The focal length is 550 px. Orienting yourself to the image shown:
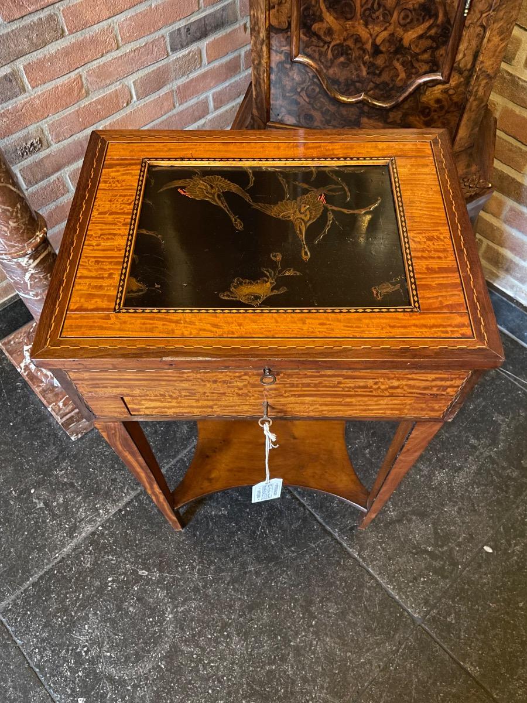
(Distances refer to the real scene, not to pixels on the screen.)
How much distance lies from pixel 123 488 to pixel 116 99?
0.95m

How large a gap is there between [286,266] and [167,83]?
88 cm

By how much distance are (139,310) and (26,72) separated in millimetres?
722

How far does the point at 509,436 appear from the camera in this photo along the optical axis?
4.53ft

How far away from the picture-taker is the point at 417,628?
3.73ft

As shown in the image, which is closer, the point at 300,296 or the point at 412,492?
the point at 300,296

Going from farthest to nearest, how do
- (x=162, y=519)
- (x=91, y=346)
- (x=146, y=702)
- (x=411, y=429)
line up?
1. (x=162, y=519)
2. (x=146, y=702)
3. (x=411, y=429)
4. (x=91, y=346)

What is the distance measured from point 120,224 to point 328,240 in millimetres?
320

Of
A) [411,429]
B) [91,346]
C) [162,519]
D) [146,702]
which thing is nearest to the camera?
[91,346]

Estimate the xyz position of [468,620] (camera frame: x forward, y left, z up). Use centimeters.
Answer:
(114, -43, -56)

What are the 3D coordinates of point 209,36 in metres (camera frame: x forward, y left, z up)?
(1.43, 0.14, 0.82)

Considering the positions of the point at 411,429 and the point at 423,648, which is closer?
the point at 411,429

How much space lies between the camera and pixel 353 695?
1.07 metres

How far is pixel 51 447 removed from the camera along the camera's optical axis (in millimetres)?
1375

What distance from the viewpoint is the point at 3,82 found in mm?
1107

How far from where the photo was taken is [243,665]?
1.10 meters

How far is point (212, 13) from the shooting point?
1.39 m

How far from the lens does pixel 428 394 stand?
0.79 meters

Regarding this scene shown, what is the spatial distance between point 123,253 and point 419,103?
615 millimetres

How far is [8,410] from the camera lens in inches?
56.1

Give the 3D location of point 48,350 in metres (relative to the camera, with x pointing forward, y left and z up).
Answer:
(0.71, 0.28, 0.00)

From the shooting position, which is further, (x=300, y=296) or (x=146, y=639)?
(x=146, y=639)

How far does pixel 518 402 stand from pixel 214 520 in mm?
838
